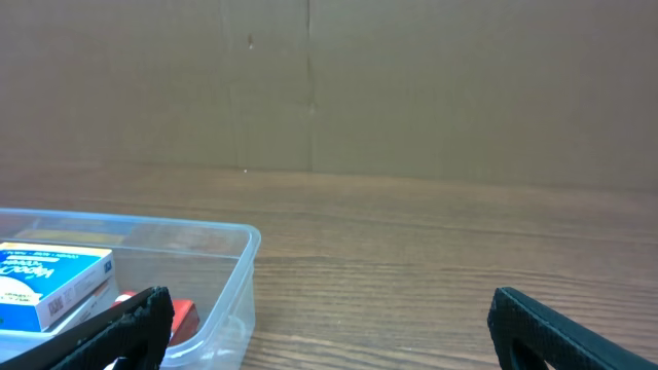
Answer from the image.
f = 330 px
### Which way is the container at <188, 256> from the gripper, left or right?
Easy: left.

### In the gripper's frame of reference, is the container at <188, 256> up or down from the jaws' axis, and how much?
Shift 0.119 metres down.

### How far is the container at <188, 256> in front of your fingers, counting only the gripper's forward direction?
The container at <188, 256>: 0.181 metres.

